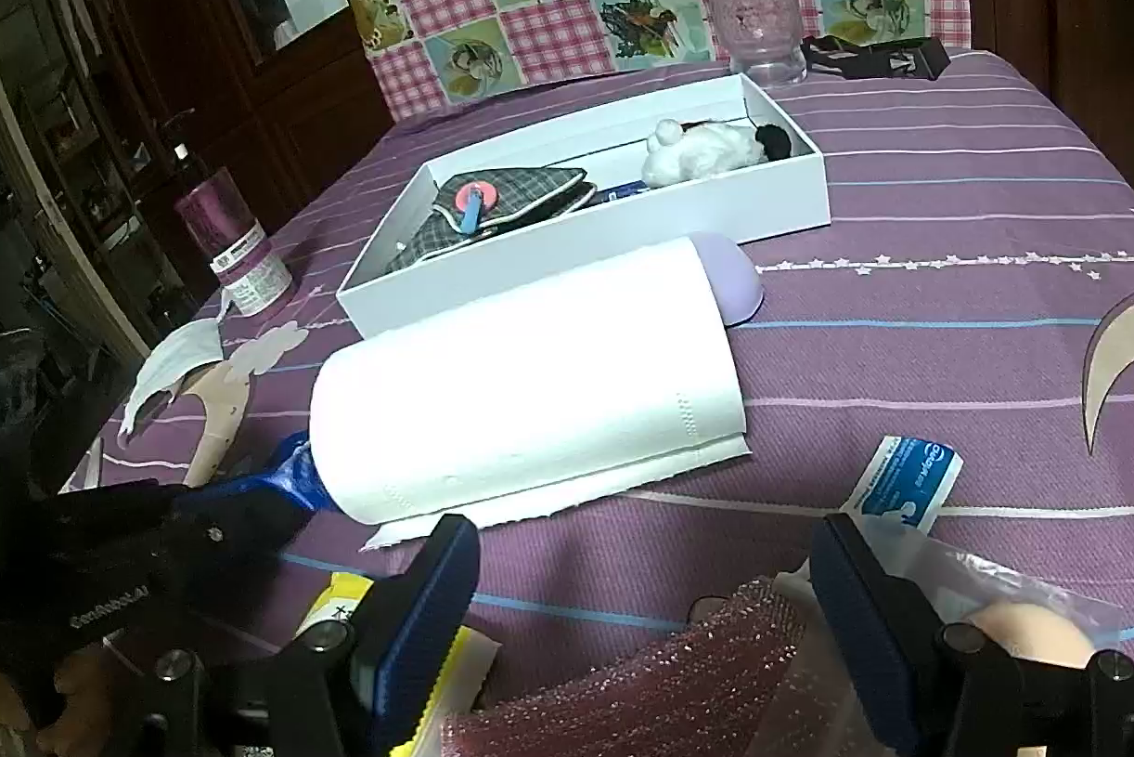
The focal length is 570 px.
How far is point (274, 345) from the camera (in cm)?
35.5
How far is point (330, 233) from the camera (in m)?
0.505
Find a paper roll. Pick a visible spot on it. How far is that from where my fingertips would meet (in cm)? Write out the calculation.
Where the fingertips would meet: at (646, 534), depth ≈ 12.9 cm
Paper roll: at (599, 373), depth ≈ 16.2 cm
Forward = object depth − fingertip depth = 16.2 − 12.9 = 3.3 cm
Right of the fingertips ≈ -1.3 cm
Down from the fingertips ≈ -3.7 cm
Total distance = √(forward² + right² + down²) = √(3.3² + (-1.3)² + (-3.7)²) = 5.1 cm
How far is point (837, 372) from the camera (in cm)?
20.2
